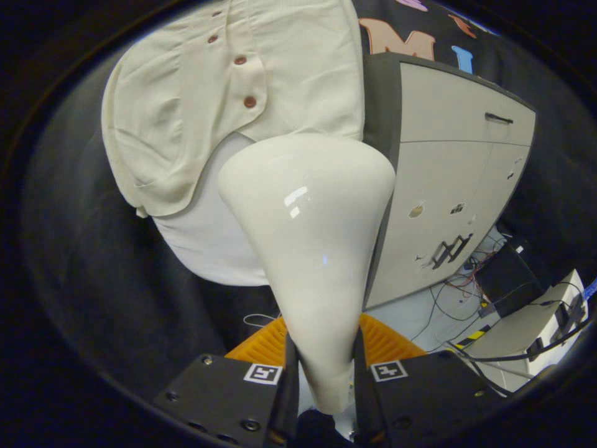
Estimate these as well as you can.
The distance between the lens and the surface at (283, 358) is 3.2 inches.
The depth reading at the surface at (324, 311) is 3.8 inches.
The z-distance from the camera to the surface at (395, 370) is 2.1 inches.
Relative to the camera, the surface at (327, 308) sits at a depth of 3.8 inches.
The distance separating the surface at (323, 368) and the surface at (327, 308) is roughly 1.7 inches.
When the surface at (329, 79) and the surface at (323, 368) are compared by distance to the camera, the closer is the surface at (323, 368).
